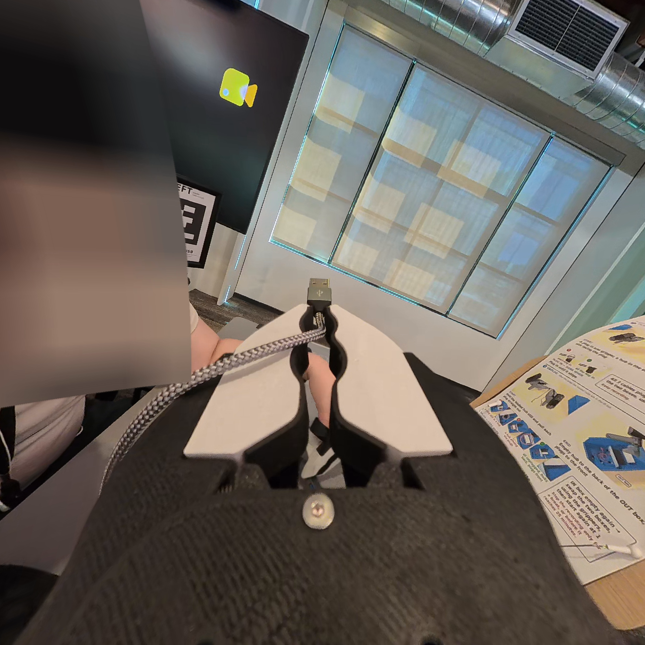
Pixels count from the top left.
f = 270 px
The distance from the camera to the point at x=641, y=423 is 13.7 in.
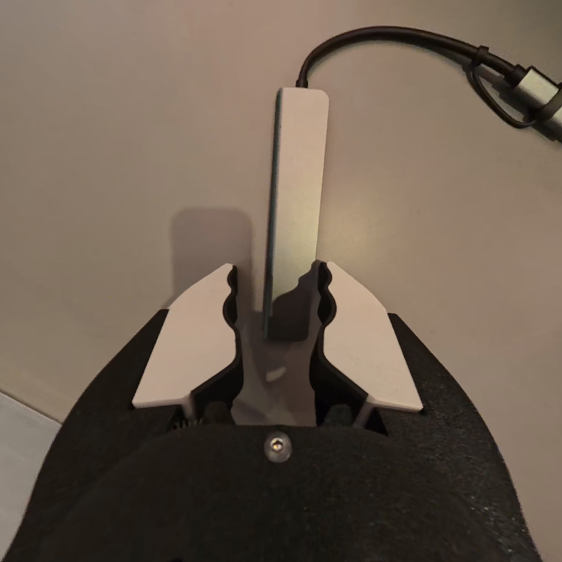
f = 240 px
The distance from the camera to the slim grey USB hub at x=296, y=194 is 5.4 in.
